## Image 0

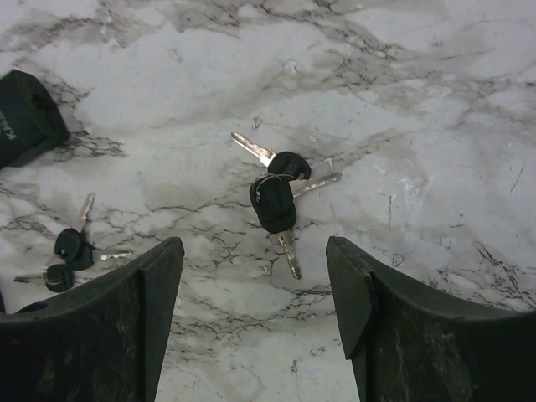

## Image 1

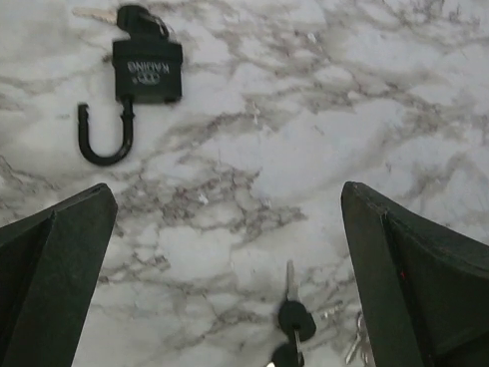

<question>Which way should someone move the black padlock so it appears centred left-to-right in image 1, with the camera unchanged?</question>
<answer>right</answer>
